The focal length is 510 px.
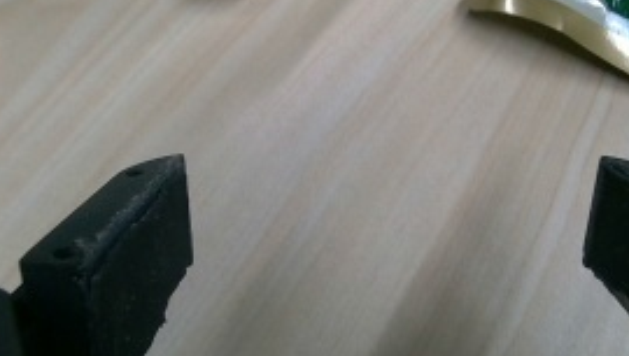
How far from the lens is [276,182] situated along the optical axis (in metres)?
0.14

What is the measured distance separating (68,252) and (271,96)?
92mm

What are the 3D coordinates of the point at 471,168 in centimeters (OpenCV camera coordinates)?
(4.4, -0.3, 14.0)

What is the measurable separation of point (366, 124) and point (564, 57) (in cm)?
6.9

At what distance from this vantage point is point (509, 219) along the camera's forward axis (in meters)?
0.13

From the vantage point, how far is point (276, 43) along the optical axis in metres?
0.16

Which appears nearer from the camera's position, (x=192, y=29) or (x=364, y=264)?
(x=364, y=264)

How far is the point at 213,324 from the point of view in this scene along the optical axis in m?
0.12

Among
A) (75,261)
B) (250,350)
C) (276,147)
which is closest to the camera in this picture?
(75,261)

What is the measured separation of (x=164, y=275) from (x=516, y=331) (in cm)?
8.5

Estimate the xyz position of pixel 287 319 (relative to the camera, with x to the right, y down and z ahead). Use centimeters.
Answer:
(-0.6, 3.4, 12.5)

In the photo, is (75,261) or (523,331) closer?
(75,261)

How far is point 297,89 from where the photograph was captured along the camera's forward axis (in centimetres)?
15.1

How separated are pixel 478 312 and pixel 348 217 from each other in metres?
0.04

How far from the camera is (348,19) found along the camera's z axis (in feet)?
0.53

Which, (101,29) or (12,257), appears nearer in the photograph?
(12,257)

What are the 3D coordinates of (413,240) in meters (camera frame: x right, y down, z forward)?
(0.026, 0.016, 0.132)

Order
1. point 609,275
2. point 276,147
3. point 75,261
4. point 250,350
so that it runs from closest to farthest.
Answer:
point 75,261
point 609,275
point 250,350
point 276,147

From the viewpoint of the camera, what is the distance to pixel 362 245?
0.432ft

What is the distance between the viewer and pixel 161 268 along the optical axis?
0.278 feet

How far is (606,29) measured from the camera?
0.14 meters

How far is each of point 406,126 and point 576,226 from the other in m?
0.05
